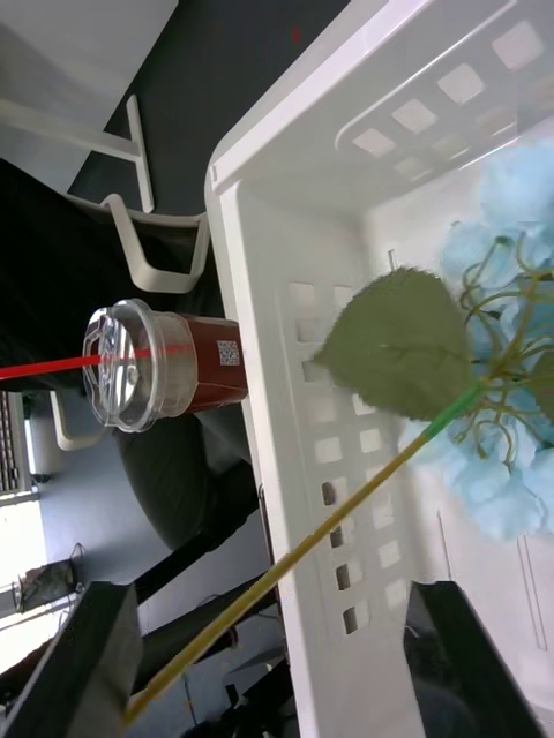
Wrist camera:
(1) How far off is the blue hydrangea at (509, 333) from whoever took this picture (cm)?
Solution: 24.3 cm
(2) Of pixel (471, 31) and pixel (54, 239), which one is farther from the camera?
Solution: pixel (54, 239)
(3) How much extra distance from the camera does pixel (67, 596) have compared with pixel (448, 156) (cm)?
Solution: 301.7 cm
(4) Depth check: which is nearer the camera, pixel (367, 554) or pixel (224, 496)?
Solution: pixel (367, 554)
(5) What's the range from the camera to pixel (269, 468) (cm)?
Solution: 26.2 cm
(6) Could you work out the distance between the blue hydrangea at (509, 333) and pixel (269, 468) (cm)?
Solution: 15.2 cm
